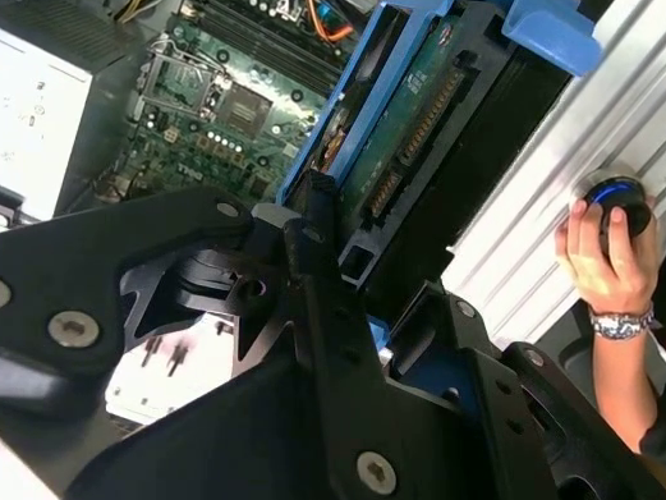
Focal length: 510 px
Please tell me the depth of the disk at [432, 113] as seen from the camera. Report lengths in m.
0.118 metres

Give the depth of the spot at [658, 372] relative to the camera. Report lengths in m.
1.041 metres

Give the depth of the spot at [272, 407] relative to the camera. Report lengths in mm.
74 millimetres

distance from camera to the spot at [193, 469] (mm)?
61 millimetres

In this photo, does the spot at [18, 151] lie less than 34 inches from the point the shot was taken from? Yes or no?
yes

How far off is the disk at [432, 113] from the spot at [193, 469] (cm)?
9.1 centimetres

